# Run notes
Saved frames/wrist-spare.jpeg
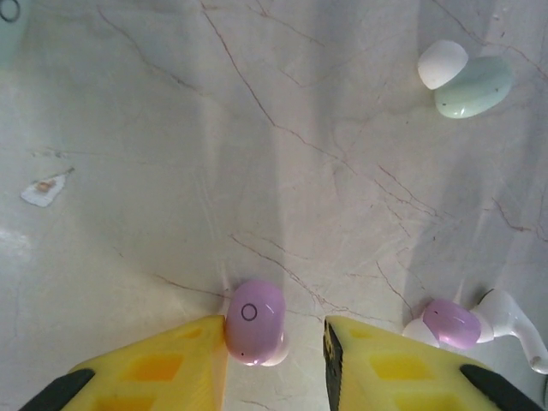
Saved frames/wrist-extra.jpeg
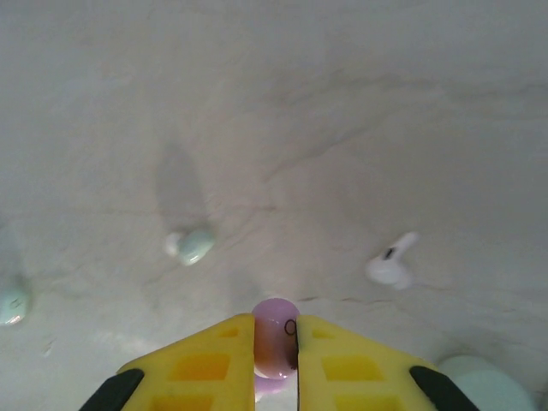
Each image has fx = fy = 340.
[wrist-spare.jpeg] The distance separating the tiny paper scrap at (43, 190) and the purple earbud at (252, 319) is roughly 2.2 inches.
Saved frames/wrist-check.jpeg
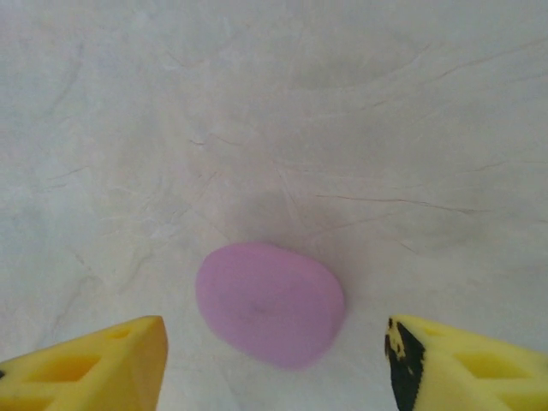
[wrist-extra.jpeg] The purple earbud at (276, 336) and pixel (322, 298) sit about 4.1 inches from each other.
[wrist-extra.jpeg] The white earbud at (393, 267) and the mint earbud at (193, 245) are 4.4 inches apart.
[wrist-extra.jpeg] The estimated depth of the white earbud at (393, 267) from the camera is 7.2 inches.
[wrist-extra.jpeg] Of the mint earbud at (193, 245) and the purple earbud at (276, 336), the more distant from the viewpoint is the mint earbud.
